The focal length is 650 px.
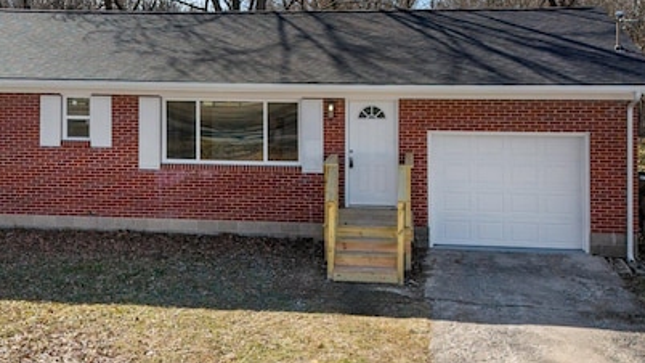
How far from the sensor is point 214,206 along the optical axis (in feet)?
36.5

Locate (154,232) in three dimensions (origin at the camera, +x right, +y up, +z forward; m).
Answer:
(-2.91, -0.88, 11.19)

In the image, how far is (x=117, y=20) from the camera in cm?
1440

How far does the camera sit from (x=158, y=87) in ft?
35.1

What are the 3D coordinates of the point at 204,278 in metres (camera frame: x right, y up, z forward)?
(-1.67, -1.37, 9.11)

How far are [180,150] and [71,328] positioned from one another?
4.71 m

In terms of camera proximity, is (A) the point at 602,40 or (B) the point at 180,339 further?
(A) the point at 602,40

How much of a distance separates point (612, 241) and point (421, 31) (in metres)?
5.44

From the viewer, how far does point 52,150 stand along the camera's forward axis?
36.8 ft

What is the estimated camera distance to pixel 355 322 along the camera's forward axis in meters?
7.46

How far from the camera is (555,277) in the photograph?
928 cm

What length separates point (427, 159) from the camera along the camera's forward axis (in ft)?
35.3

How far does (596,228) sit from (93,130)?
842 centimetres

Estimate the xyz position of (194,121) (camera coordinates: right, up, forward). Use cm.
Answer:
(-219, 103, 1120)

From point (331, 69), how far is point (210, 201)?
302 cm

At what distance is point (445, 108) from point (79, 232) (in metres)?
6.54

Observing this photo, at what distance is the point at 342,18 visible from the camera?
563 inches

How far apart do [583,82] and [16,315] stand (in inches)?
331

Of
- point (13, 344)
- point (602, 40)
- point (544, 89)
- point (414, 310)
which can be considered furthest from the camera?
point (602, 40)

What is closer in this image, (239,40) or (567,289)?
(567,289)

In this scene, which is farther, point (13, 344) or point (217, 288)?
point (217, 288)

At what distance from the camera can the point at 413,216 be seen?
35.1 ft

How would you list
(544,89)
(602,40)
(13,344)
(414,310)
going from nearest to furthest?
(13,344)
(414,310)
(544,89)
(602,40)
